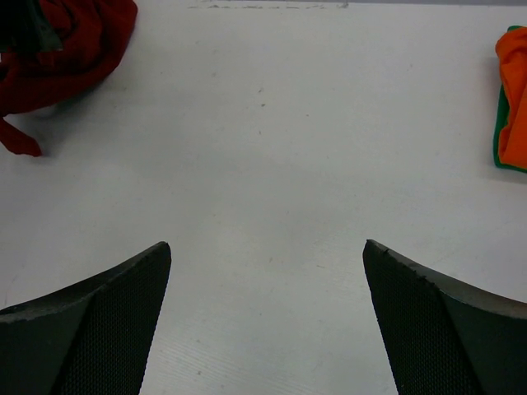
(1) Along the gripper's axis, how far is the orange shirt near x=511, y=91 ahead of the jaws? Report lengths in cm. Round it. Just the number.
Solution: 26
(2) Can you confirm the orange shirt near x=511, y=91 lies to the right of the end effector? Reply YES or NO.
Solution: YES
